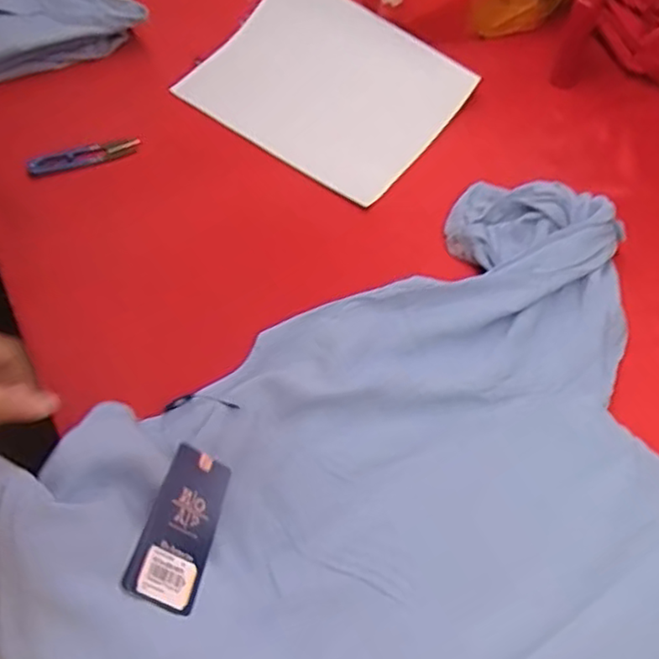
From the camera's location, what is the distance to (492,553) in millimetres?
487

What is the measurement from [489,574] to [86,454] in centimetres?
29.9

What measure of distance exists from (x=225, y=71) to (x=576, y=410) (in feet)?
1.64

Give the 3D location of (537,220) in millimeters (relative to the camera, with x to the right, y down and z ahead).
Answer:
(189, -99, 606)

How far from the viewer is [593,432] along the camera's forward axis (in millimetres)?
528

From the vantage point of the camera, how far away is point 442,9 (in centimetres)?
72.7

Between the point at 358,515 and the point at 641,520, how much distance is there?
217mm

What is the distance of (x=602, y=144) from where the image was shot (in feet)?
2.30

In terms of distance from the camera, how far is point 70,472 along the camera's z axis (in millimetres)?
449

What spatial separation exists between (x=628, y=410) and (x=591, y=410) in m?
0.03

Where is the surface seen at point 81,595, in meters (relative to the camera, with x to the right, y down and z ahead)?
(-0.147, 0.158, 0.396)

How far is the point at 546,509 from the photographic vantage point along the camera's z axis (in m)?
0.50

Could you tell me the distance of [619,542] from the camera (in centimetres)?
48.7

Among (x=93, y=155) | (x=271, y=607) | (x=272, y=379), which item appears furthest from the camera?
(x=93, y=155)

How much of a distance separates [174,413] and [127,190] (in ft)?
0.92

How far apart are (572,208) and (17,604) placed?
524 mm

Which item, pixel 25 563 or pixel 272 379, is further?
pixel 272 379

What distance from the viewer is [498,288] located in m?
0.58

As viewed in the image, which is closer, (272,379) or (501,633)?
(501,633)

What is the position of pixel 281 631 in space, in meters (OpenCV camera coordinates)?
(-0.032, 0.203, 0.441)

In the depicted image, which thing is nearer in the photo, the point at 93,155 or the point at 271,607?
the point at 271,607

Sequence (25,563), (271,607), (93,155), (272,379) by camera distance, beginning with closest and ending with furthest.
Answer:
1. (25,563)
2. (271,607)
3. (272,379)
4. (93,155)

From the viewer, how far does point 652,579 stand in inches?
18.54
